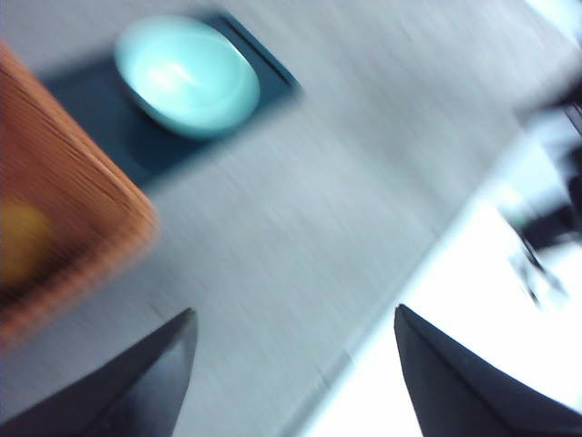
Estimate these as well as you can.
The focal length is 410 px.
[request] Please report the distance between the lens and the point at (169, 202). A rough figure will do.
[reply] About 16 inches.
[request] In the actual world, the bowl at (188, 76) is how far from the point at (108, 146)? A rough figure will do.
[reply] About 5 inches.
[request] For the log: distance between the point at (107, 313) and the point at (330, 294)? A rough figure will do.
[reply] About 8 inches.
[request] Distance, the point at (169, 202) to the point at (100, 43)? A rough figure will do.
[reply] About 8 inches.
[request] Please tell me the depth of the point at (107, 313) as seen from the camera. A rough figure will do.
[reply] About 13 inches.
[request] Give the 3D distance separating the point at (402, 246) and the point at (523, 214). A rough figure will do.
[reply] About 7 inches.
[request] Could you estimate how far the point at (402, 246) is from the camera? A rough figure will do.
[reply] About 18 inches.
